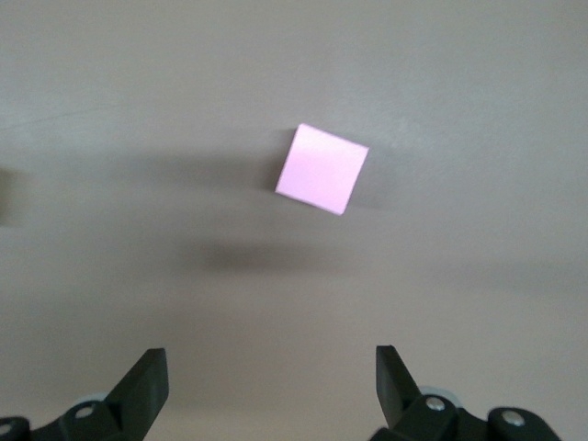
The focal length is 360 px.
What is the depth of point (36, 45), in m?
0.34
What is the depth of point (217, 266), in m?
0.38
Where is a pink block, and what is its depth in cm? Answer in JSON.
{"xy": [323, 164], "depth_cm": 30.1}
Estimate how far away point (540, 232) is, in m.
0.35
